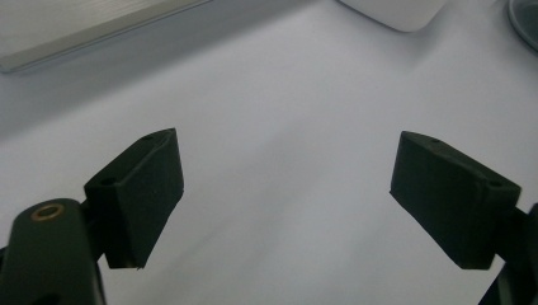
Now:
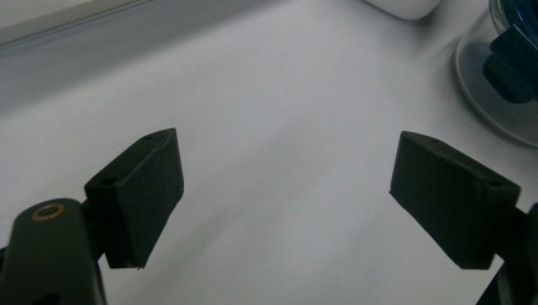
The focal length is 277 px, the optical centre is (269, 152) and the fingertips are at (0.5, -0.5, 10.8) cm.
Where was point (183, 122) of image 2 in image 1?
[187, 127]
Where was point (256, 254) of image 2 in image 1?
[259, 258]
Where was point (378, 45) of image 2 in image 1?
[378, 56]
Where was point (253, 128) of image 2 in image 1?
[255, 134]
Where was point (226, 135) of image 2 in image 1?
[228, 139]
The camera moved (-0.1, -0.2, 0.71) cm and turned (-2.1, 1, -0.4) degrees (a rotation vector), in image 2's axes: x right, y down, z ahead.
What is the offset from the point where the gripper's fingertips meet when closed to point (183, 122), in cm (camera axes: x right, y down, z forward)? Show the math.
In image 1: (187, 127)
Lens distortion: small
Without the rotation = (187, 127) rotated by (2.1, -1, 0.4) degrees = (182, 116)
Shift in y = 116 - 122 = -6 px, too small to triangulate
Depth by eye ≈ 17.3 cm
Right of the camera = (x - centre x) · depth / focal length = (183 - 269) · 17.3 / 277 = -5.4 cm
Down from the camera = (y - centre y) · depth / focal length = (122 - 152) · 17.3 / 277 = -1.9 cm
Offset = (right, down, depth) - fingertips = (-5.4, -1.9, 17.3) - (0.5, -0.5, 10.8) = (-5.9, -1.4, 6.5) cm
Between the fingers? no
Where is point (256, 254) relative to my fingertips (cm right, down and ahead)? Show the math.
In image 1: (259, 258)
Lens distortion: small
Without the rotation = (259, 258) rotated by (2.1, -1, 0.4) degrees = (254, 247)
Shift in y = 247 - 254 = -7 px, too small to triangulate
Depth by eye ≈ 14.8 cm
Right of the camera = (x - centre x) · depth / focal length = (256 - 269) · 14.8 / 277 = -0.7 cm
Down from the camera = (y - centre y) · depth / focal length = (254 - 152) · 14.8 / 277 = 5.4 cm
Offset = (right, down, depth) - fingertips = (-0.7, 5.4, 14.8) - (0.5, -0.5, 10.8) = (-1.2, 5.9, 4.0) cm
Between the fingers? no
